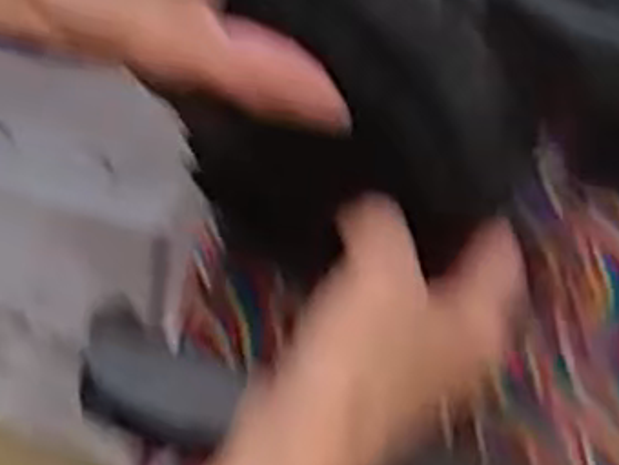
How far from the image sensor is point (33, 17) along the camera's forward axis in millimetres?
416

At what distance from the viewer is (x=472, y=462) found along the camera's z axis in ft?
1.543

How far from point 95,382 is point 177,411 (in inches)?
1.40

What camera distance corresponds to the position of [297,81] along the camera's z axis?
1.347 feet

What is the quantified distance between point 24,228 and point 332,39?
548 mm

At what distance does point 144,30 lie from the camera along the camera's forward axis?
406 millimetres

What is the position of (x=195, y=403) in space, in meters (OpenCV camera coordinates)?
(-0.044, 0.065, 0.468)

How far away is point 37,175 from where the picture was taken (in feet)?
2.939

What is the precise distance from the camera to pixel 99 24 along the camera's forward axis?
40.8 cm

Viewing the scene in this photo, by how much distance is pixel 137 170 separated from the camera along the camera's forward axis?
884mm

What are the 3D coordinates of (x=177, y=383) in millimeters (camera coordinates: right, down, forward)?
(-52, 59, 474)

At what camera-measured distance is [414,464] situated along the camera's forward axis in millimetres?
462

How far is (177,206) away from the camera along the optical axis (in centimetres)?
88.1

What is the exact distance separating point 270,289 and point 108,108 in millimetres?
397

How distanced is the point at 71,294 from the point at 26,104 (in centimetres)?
17.2

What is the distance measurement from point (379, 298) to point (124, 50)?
0.396 feet

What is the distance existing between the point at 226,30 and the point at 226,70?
0.014 metres

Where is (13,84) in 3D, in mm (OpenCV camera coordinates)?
(-220, -110, 887)
